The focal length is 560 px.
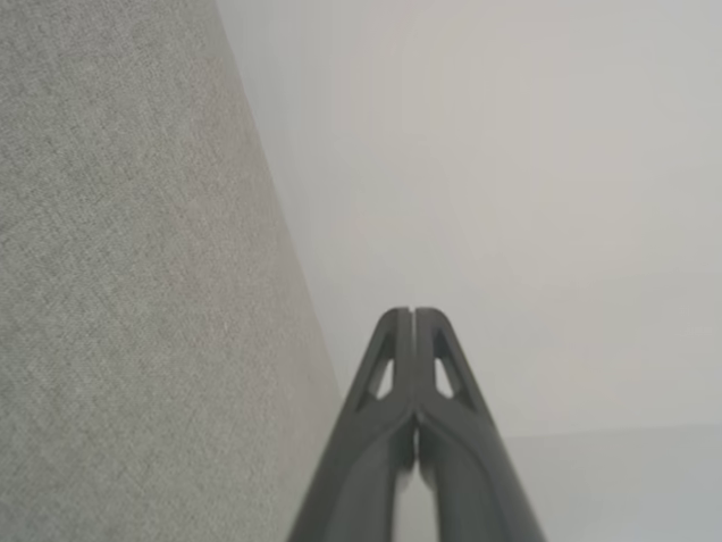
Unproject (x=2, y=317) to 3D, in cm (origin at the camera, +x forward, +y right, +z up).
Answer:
(17.9, -10.7, -1.4)

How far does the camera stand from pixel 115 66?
0.24 metres

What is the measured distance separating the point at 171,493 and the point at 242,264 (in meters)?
0.14

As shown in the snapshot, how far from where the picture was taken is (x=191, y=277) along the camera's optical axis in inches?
11.07

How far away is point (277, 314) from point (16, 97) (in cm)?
23.4

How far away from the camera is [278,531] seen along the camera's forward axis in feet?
1.18

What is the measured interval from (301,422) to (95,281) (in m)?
0.23

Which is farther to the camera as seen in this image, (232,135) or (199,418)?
(232,135)

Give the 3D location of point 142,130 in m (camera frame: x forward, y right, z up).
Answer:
(0.255, -0.097, 0.063)

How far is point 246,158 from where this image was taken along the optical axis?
0.38 meters

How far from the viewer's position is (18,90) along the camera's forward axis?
18.9cm

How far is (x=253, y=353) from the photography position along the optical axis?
349 mm

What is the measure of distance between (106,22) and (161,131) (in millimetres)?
53

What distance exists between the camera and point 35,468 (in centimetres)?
18.7

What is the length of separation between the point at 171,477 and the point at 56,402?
0.249ft

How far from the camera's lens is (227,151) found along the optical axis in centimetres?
34.3

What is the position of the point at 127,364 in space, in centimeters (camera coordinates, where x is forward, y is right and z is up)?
(23.1, -9.0, -3.6)

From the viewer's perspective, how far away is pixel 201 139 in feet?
1.02

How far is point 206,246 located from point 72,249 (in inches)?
3.80
